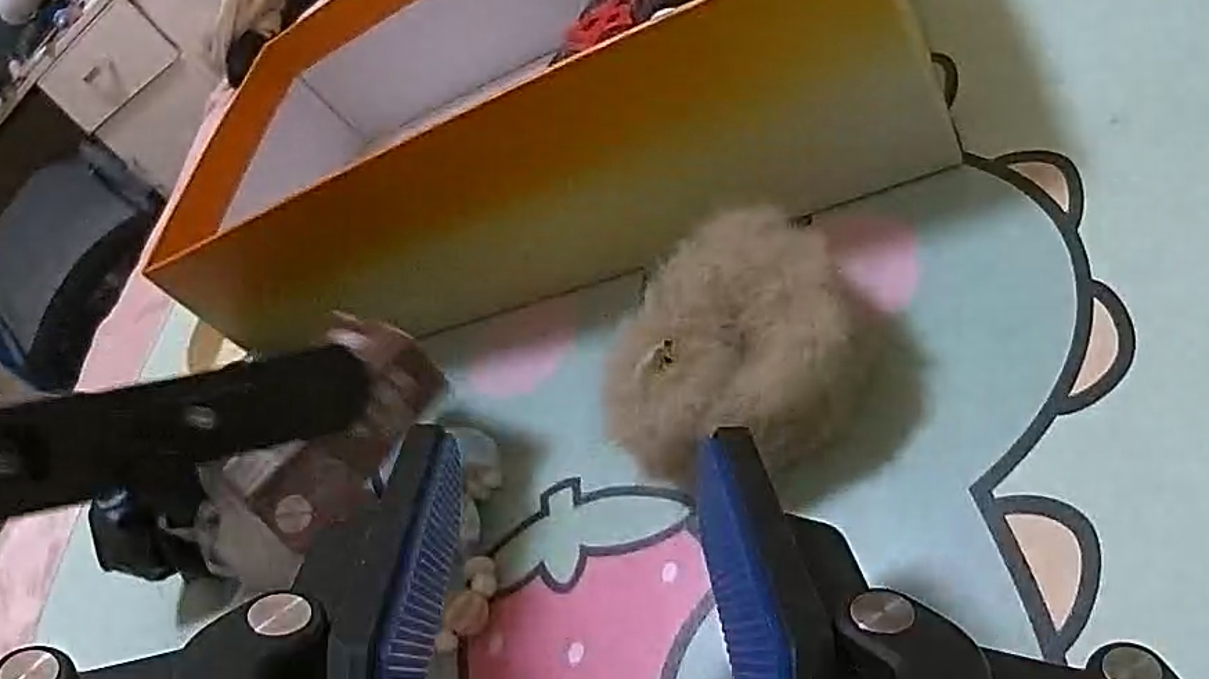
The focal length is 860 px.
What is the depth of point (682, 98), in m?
0.175
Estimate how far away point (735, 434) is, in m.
0.116
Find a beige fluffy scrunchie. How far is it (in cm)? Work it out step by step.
Location: (751, 349)
Edge pixels: (676, 485), (810, 226)
Span in pixels = sqrt((810 - 676)**2 + (485 - 226)**2) = 292 px
Actual span ~ 5.5 cm
Depth = focal length * actual span / span in pixels = 860 * 5.5 / 292 = 16.2 cm
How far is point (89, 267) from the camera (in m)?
1.640
